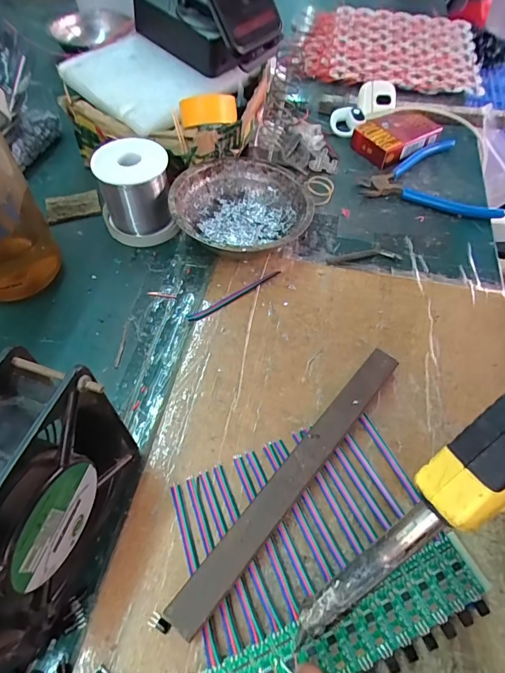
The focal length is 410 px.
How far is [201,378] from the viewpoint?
30.9 cm

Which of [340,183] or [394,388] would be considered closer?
[394,388]

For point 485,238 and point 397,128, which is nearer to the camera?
point 485,238

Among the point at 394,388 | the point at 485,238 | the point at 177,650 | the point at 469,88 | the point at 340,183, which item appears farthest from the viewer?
the point at 469,88

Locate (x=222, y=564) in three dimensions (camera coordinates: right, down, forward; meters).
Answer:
(-0.017, 0.126, 0.225)

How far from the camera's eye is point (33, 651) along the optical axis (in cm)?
21.0

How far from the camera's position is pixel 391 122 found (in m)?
0.488

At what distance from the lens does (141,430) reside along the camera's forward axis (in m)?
0.289

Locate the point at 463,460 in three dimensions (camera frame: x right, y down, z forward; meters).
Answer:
(0.089, 0.052, 0.173)

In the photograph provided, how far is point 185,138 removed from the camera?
0.386 m

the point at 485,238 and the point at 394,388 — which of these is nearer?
the point at 394,388

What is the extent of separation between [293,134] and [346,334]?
0.929 ft

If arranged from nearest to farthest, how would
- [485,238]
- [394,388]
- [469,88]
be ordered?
[394,388] < [485,238] < [469,88]

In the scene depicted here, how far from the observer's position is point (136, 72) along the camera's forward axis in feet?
1.400

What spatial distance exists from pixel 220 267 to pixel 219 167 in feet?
0.352

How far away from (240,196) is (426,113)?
26.9 cm

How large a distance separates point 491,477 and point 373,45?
0.686 metres

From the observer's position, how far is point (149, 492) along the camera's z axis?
262 millimetres

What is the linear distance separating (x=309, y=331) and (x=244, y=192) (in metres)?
0.175

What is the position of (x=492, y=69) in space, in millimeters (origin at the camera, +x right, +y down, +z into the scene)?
(978, -1089, 1665)

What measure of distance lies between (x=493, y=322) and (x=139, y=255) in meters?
0.321

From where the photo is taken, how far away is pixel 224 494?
10.29 inches

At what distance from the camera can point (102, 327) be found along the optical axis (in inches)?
13.30
